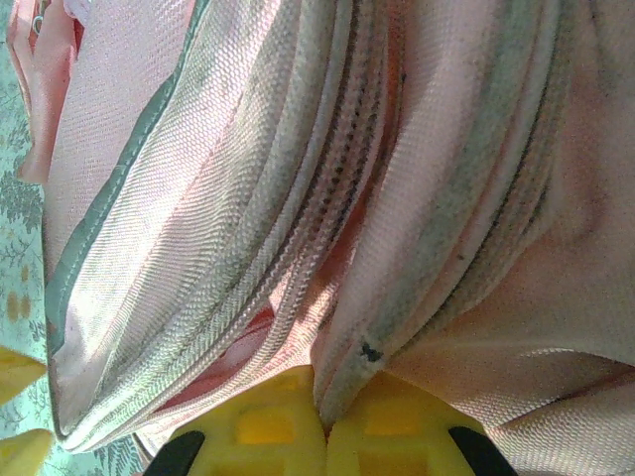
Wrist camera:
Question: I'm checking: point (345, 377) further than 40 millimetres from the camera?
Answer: yes

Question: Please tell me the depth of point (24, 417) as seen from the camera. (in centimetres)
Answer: approximately 43.2 centimetres

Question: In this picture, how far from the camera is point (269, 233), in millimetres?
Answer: approximately 77 millimetres

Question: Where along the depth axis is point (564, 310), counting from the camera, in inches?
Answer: approximately 3.1 inches

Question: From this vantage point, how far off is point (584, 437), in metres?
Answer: approximately 0.080 metres

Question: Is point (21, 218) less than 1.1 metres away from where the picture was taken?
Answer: yes

